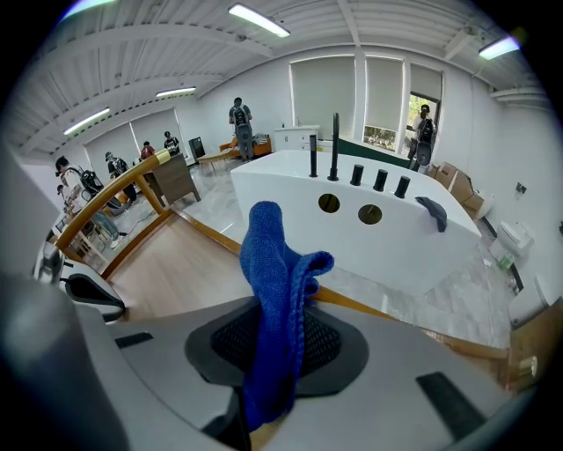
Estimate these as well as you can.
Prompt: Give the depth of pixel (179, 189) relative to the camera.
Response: 157.1 cm from the camera.

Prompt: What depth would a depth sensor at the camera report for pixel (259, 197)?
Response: The camera is 86.2 cm from pixel (259, 197).

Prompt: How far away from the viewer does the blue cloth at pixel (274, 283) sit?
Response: Roughly 8.9 cm.

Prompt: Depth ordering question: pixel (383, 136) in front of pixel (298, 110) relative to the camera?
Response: yes

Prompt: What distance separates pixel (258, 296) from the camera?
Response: Roughly 9.1 cm from the viewpoint.

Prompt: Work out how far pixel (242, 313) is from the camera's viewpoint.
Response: Depth: 7.4 cm.

